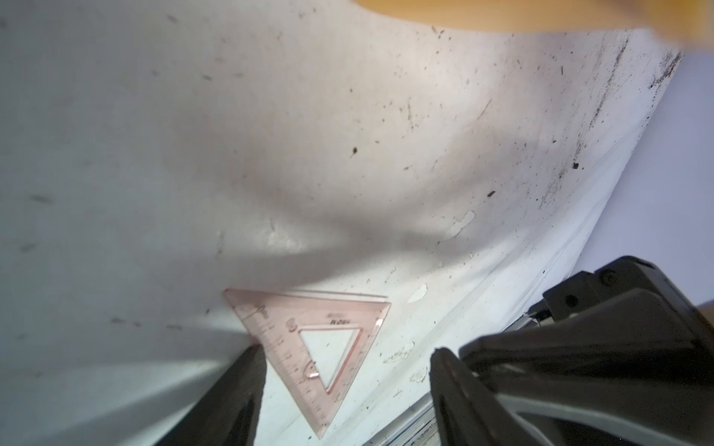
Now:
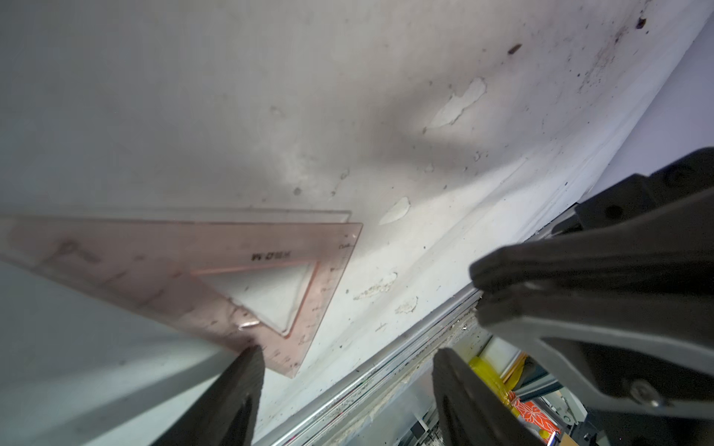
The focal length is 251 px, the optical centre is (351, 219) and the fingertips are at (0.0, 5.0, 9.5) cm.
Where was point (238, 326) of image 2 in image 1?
[306, 376]
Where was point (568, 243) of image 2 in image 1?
[528, 334]
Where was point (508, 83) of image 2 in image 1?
[489, 211]
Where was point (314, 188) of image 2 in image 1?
[376, 279]
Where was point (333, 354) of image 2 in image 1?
[361, 414]
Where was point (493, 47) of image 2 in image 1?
[478, 195]
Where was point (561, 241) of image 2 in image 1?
[524, 332]
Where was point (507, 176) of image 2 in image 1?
[494, 268]
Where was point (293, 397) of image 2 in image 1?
out of view
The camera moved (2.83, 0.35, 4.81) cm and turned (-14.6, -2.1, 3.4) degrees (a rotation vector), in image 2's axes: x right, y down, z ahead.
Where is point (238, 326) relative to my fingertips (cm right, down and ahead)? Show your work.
Match in image 1: (306, 376)
Lens distortion: small
Corrected for the turn = (306, 376) rotated by (14.6, 2.1, -3.4) degrees = (326, 299)
Shift in x = 326 - 238 = 88 px
Pixels from centre = 326 - 351 = -25 px
Depth = (focal length * move right - pixels from centre * move ahead) / shift = (251 * 2.83 - (-25) * 4.81) / 88 = (710.33 - (-120.25)) / 88 = 830.58 / 88 = 9.4 cm
Right of the camera ~ -4.3 cm
Down from the camera ~ 3.8 cm
Offset = (right, down, depth) - fingertips = (-4.3, 3.8, 9.4) - (0.0, 5.0, 9.5) = (-4.3, -1.2, -0.1) cm
If I closed now, would that point be between the fingertips? maybe
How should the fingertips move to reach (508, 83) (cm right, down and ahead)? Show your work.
Match in image 1: (489, 211)
Lens distortion: small, but non-square pixels can throw off triangulation
Estimated depth ~ 11.4 cm
Right of the camera ~ 7.2 cm
Down from the camera ~ -5.8 cm
Offset = (right, down, depth) - fingertips = (7.2, -5.8, 11.4) - (0.0, 5.0, 9.5) = (7.2, -10.8, 1.9) cm
If I closed now, would that point be between the fingertips? no
